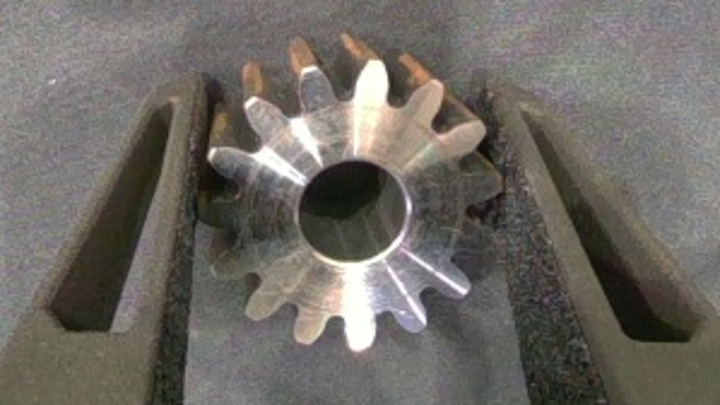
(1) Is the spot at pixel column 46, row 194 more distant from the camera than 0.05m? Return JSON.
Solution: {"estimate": true}
